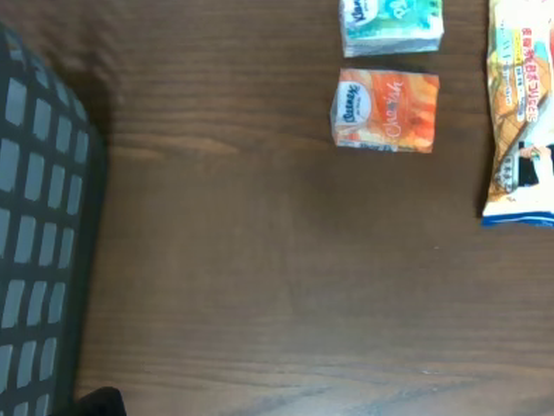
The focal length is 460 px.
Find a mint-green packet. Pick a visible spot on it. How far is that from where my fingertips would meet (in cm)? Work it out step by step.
Where the fingertips would meet: pixel (336, 413), depth ≈ 9.5 cm
Mint-green packet: pixel (388, 26), depth ≈ 32.9 cm
Forward = object depth - fingertip depth = 32.9 - 9.5 = 23.4 cm
Right of the fingertips ≈ 3.5 cm
Down from the fingertips ≈ -19.8 cm
Distance = sqrt(forward^2 + right^2 + down^2) = sqrt(23.4^2 + 3.5^2 + (-19.8)^2) = 30.9 cm
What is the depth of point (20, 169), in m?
0.24
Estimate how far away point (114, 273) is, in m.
0.35
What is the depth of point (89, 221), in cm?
33.0
